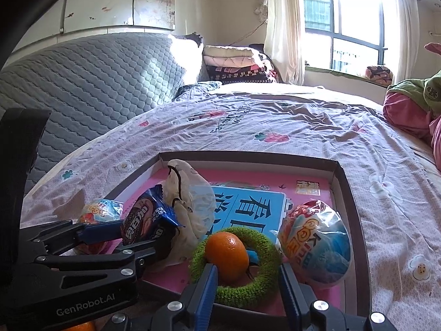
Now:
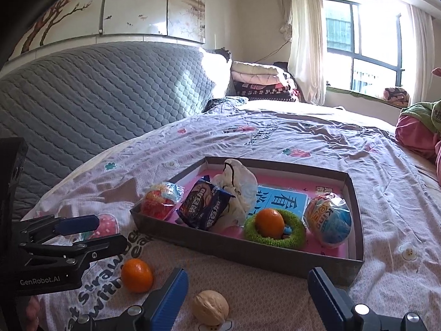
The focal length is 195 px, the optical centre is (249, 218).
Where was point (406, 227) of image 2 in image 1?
[414, 232]
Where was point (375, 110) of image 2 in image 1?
[358, 88]
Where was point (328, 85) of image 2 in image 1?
[307, 65]
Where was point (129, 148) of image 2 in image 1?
[88, 150]
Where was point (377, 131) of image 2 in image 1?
[364, 109]
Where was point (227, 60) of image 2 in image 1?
[198, 44]
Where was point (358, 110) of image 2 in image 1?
[340, 88]
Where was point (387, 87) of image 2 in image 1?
[369, 66]
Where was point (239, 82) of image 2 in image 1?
[212, 66]
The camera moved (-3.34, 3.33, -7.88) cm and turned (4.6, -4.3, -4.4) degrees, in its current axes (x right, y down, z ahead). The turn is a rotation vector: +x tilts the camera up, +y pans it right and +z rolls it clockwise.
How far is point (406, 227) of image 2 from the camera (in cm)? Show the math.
Match in image 1: (414, 232)
Lens distortion: too large to triangulate
Estimated depth ≈ 24.2 cm
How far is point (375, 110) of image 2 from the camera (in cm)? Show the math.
Match in image 1: (358, 88)
Lens distortion: too large to triangulate
Estimated depth ≈ 200.7 cm
